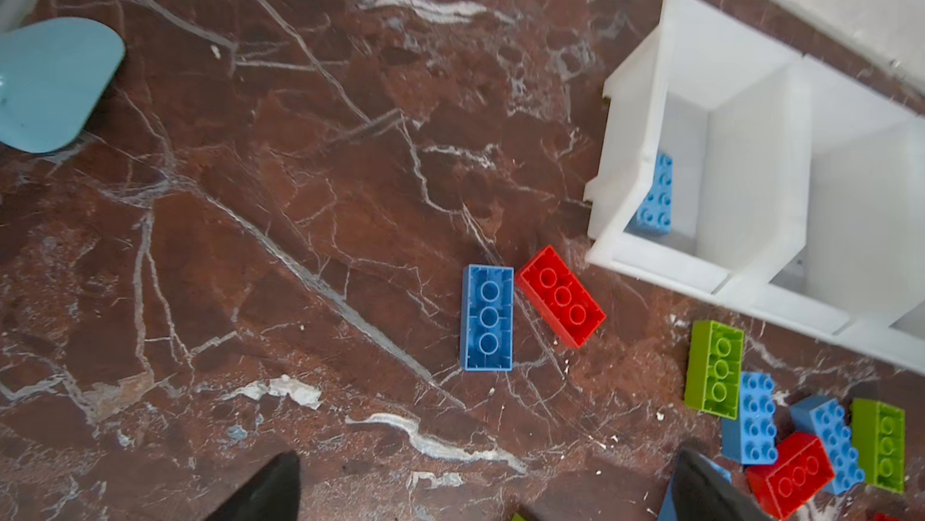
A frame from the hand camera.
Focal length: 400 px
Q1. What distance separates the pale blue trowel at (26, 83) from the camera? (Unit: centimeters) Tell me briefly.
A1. That's 21.8 cm.

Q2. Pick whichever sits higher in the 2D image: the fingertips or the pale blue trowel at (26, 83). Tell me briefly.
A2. In the 2D image, the pale blue trowel at (26, 83) appears higher than the fingertips.

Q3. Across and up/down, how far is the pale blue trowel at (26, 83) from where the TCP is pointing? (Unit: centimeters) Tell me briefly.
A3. Jog 24.6 cm to the left and 6.4 cm up.

